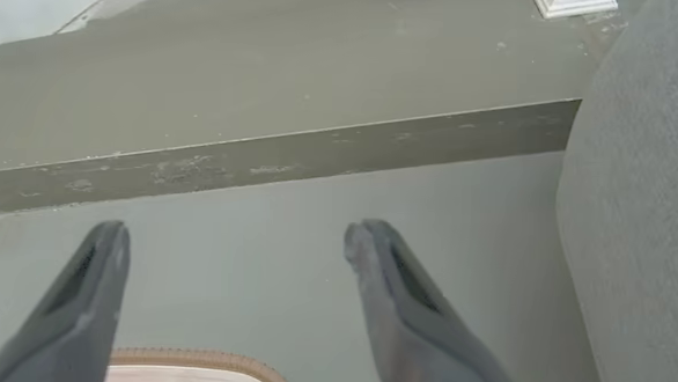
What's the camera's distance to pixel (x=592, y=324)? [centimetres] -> Approximately 39.8 centimetres.
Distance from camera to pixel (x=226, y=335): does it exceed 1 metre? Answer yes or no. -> No
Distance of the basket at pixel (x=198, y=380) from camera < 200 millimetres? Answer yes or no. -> No
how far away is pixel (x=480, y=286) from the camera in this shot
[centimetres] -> I'd say 54.8 centimetres.
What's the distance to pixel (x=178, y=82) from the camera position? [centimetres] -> About 65.8 centimetres from the camera.
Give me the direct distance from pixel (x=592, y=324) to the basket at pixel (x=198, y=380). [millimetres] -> I'd say 264 millimetres.
